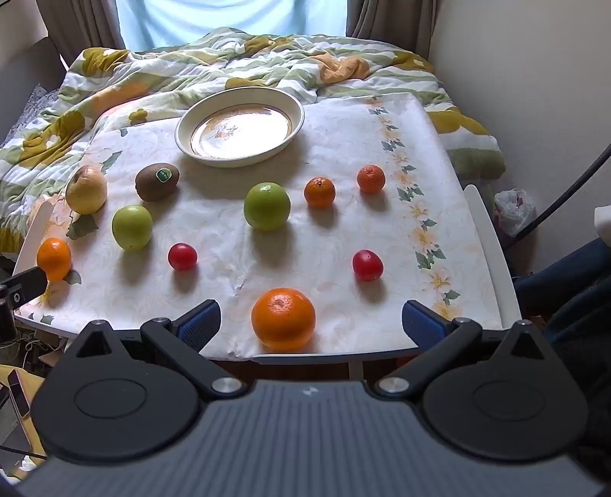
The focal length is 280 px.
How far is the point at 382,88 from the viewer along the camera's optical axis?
85.0cm

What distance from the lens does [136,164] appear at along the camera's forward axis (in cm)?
38.9

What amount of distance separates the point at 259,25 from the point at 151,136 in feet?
4.198

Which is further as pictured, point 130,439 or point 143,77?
point 143,77

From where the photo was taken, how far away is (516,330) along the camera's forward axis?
6.8 cm

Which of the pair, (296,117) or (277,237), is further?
(296,117)

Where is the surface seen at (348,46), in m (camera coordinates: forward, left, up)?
(1.066, -0.178, 0.844)

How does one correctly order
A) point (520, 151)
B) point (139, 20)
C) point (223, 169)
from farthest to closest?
point (139, 20) > point (520, 151) > point (223, 169)

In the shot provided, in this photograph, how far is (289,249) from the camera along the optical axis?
313 mm

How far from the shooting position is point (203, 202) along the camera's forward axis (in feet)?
1.136

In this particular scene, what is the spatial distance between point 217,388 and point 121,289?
0.300 m

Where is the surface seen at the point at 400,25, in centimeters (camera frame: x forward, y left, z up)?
(113.1, -47.6, 109.5)

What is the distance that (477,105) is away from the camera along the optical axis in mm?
882

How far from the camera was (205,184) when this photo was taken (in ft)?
1.187

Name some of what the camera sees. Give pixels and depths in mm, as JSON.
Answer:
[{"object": "cloth-covered table", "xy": [343, 305], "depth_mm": 278}, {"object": "kiwi", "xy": [157, 182], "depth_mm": 324}, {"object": "empty cream plate", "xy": [294, 111], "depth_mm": 420}, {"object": "white bag", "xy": [513, 210], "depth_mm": 688}, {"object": "yellow apple", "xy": [86, 189], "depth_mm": 298}]

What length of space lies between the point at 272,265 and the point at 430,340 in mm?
219

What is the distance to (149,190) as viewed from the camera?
0.325m

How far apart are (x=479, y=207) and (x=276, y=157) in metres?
0.280
